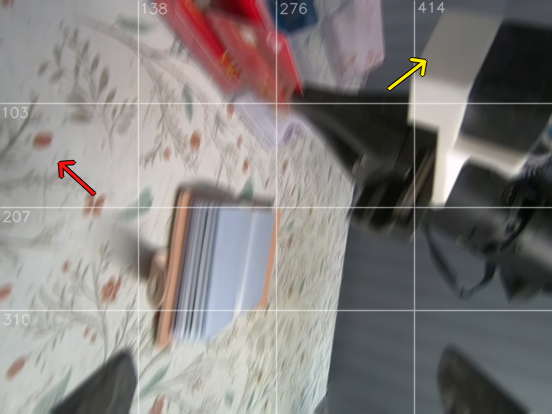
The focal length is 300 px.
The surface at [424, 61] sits 10.4 cm from the camera.
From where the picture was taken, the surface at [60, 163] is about 14.9 cm away.
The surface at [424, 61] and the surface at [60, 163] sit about 16.5 cm from each other.
